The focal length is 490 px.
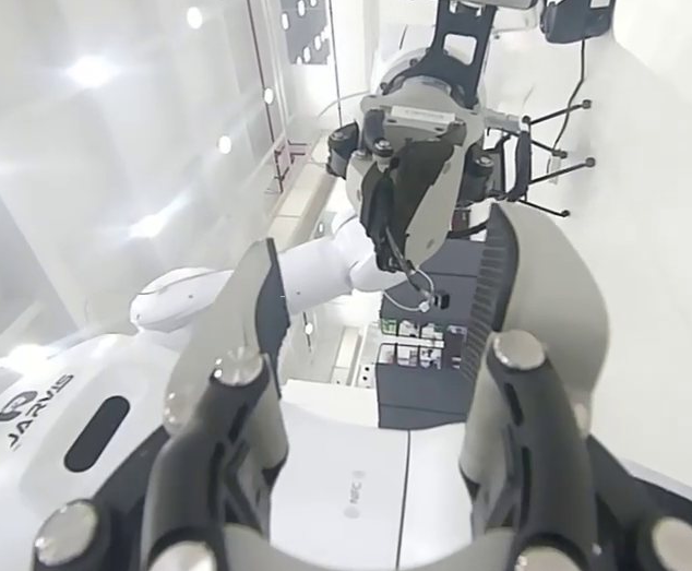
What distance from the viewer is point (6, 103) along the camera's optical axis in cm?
371.9

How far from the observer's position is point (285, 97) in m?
7.507

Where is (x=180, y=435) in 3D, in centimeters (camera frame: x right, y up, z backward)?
(-3.0, -2.6, -9.3)

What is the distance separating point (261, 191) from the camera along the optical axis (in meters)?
7.588

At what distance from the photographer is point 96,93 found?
4.502 meters

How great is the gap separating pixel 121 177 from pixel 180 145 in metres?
1.054

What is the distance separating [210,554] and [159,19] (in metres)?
6.217

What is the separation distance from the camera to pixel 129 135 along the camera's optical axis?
16.262ft

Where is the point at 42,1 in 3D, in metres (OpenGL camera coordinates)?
(-2.469, 2.335, -3.889)

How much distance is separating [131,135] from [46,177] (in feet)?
3.732

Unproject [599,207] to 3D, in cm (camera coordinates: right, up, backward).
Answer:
(141.4, 44.1, -258.9)

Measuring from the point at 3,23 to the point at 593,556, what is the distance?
4845 mm

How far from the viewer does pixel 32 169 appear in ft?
13.040

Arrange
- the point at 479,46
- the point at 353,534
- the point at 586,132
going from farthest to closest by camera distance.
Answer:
1. the point at 586,132
2. the point at 353,534
3. the point at 479,46

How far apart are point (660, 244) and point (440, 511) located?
1.979m

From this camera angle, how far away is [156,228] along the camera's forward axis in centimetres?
555.7

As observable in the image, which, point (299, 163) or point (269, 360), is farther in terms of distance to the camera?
point (299, 163)

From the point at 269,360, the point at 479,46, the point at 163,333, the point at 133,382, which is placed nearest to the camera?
the point at 269,360

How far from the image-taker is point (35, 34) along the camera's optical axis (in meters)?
3.881

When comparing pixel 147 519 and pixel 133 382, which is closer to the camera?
pixel 147 519

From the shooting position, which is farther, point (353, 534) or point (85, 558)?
point (353, 534)

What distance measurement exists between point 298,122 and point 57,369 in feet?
25.864

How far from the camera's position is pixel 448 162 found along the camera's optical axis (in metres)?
0.280
